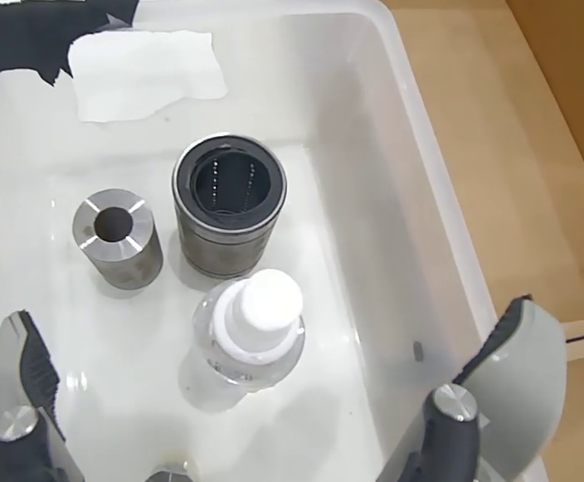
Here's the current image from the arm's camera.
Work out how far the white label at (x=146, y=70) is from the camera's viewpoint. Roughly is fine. about 194 millimeters
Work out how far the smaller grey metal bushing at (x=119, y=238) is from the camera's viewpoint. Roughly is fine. about 193 millimeters
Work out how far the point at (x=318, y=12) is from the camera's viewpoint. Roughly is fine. about 191 millimeters
